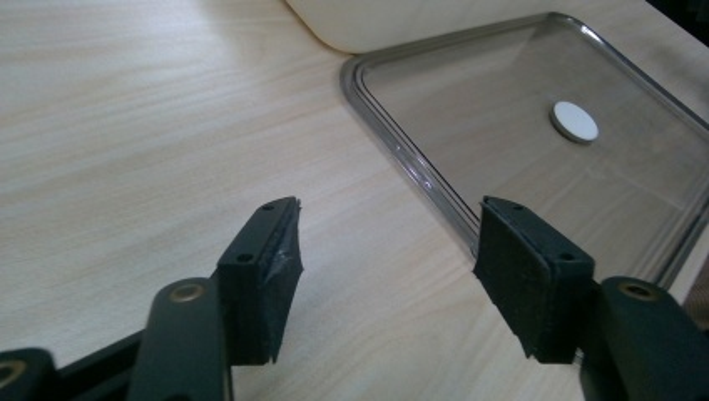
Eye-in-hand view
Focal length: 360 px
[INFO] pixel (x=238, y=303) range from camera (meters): 0.071
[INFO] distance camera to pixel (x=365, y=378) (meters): 0.132
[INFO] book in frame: NO.
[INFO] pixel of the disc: (x=576, y=121)
